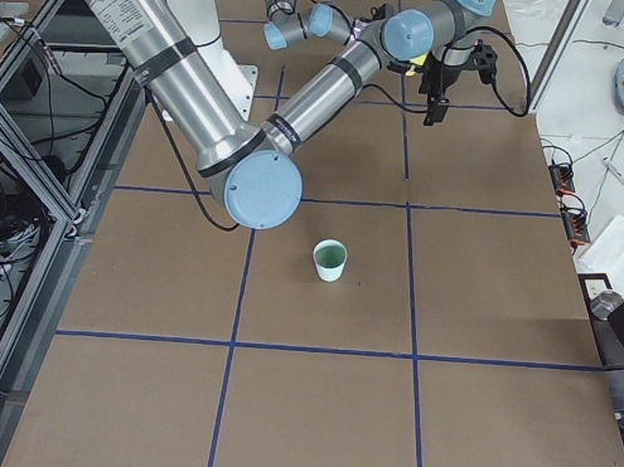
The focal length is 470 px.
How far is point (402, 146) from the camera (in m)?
1.359
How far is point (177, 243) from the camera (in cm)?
116.7
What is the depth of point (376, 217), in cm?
121.8
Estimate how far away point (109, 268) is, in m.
1.125
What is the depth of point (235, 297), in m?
1.087
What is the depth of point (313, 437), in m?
0.914
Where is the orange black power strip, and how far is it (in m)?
(571, 210), 1.310 m
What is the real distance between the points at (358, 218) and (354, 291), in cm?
21.3
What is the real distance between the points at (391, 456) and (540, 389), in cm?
34.3
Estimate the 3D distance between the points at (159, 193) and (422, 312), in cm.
75.4
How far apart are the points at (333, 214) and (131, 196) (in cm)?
54.5
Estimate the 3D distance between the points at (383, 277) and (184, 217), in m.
0.537
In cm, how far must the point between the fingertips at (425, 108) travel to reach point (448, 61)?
18.8
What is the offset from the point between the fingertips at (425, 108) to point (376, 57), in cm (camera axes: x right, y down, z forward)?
-13.5, -5.3, -19.3
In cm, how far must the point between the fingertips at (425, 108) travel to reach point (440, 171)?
28.2
